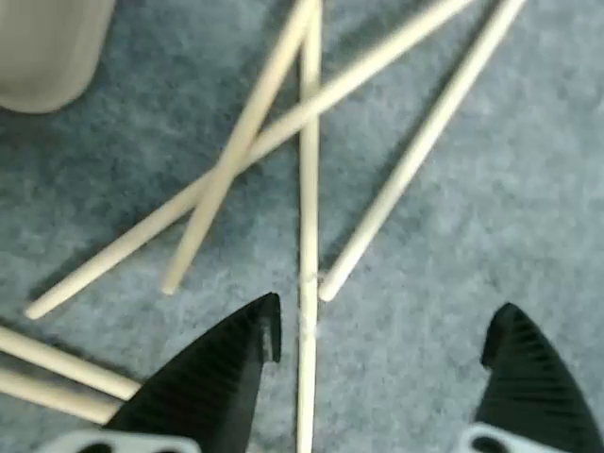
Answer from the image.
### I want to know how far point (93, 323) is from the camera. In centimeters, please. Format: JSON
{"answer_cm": 13.7}

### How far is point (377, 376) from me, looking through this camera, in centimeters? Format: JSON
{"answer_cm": 15.0}

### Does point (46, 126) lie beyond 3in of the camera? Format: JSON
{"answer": true}

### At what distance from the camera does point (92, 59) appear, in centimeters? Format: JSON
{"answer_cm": 12.3}

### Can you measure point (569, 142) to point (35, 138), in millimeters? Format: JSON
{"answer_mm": 169}

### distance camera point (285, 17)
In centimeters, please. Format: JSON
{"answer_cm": 12.6}

